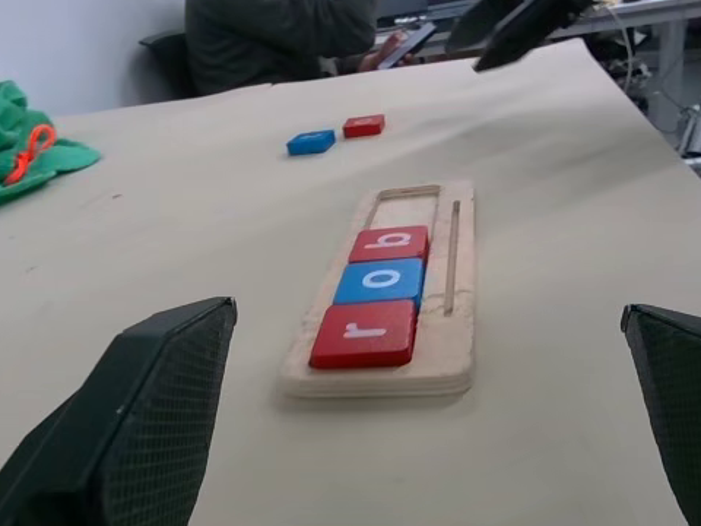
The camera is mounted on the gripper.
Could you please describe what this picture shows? A wooden tray holding red and blue letter tiles sits on a pale surface between two dark gripper fingers, with two more tiles, a green cloth and a person holding a phone farther back.
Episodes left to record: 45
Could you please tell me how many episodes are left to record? There are 45 episodes left to record.
checking depth order, the spot at pixel 619,158 or the seated person @ 276,5 nearer the camera? Reply in plain English. Of the spot at pixel 619,158 and the seated person @ 276,5, nearest the camera position is the spot at pixel 619,158.
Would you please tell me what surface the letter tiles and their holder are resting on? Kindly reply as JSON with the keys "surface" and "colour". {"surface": "table", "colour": "beige"}
